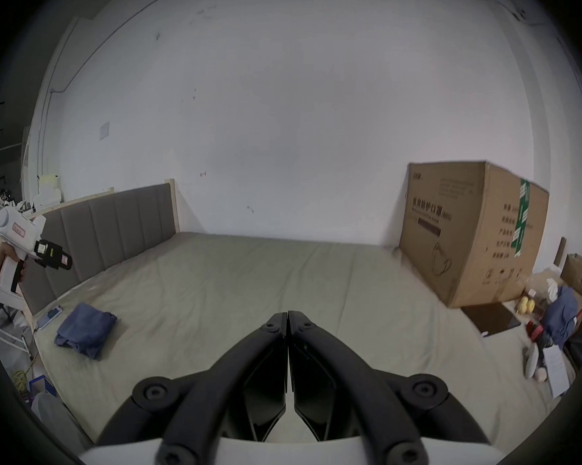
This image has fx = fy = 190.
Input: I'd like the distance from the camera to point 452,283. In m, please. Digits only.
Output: 0.490
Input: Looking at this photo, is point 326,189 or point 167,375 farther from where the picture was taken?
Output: point 326,189
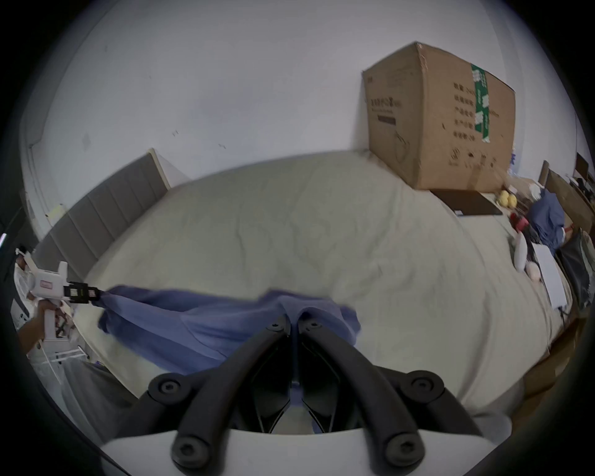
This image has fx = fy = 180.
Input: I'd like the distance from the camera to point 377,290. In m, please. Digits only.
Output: 0.267
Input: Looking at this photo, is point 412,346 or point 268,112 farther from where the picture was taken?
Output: point 268,112
